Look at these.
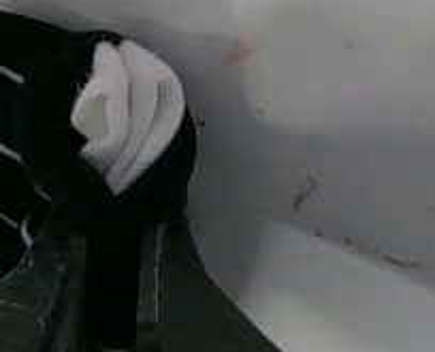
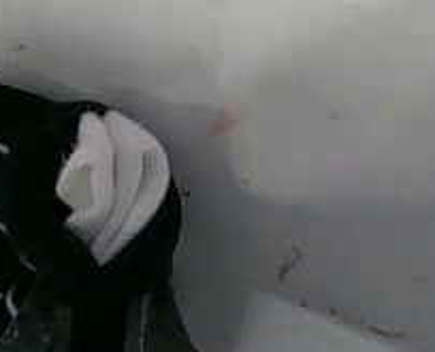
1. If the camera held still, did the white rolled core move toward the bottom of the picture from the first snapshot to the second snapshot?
yes
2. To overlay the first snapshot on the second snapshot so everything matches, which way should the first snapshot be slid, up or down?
down
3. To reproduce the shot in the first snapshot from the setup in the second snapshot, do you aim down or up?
down
